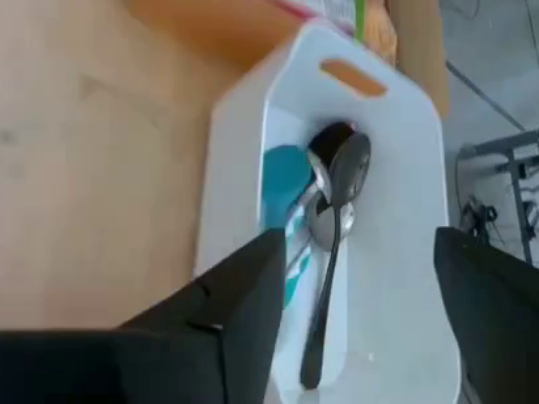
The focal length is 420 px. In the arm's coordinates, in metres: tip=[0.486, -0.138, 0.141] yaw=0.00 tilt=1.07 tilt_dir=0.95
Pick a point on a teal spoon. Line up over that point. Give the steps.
Teal spoon: pixel (279, 190)
Going straight down, the gripper lands at: (127, 294)
Gap right in the picture: about 0.055 m
Gap up in the picture: about 0.058 m
Picture right, in the arm's axes = (cos(yaw), sin(yaw)) = (cos(0.00), sin(0.00)) = (1.000, 0.000)
Picture up, in the arm's axes = (-sin(yaw), cos(yaw)) = (0.000, 1.000)
Move = gap right * picture right + gap up * picture up = 0.055 * (1.000, 0.000) + 0.058 * (0.000, 1.000) = (0.055, 0.058) m
Target = tip + move = (0.486, -0.138) + (0.055, 0.058) = (0.541, -0.080) m
Length of the move = sqrt(0.055^2 + 0.058^2) = 0.080 m
Lined up to begin with (within 0.02 m)? 0.080 >= 0.02, so no
